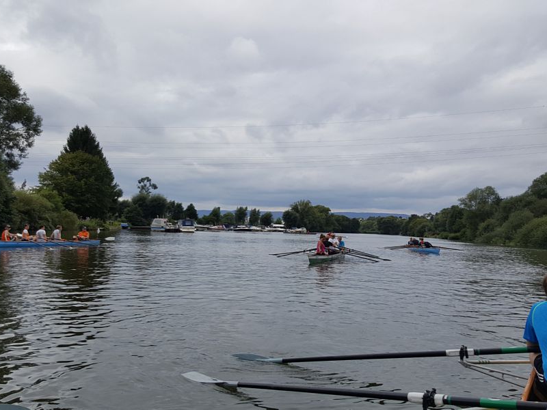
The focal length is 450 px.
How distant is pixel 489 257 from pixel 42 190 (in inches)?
2331

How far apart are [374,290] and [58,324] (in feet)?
35.7

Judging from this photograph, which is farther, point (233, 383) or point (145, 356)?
point (145, 356)

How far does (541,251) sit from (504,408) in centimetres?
5774

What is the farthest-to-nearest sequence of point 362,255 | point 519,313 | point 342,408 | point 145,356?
1. point 362,255
2. point 519,313
3. point 145,356
4. point 342,408

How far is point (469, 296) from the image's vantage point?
16.1m

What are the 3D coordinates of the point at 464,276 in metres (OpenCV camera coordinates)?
(10.00, 3.74, 23.22)

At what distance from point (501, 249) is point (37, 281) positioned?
56275mm

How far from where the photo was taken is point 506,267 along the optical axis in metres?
29.1

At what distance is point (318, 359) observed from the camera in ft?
24.5

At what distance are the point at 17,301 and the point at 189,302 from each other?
462 centimetres

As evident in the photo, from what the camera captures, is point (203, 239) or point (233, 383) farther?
point (203, 239)

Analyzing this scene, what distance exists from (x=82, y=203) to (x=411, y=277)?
210 ft

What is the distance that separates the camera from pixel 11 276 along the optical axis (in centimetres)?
1770

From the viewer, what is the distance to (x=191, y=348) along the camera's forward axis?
29.7ft

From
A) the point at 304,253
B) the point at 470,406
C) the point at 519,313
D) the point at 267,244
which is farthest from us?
the point at 267,244

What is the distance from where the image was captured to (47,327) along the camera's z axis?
1017 centimetres

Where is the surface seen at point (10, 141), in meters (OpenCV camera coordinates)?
(-25.64, -6.19, 46.09)

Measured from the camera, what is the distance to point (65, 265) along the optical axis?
22.3m

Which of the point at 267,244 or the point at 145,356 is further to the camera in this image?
the point at 267,244

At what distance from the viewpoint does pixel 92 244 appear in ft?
118

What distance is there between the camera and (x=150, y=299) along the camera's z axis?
45.8 feet

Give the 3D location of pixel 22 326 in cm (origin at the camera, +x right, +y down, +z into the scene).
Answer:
(-543, 263, 1020)
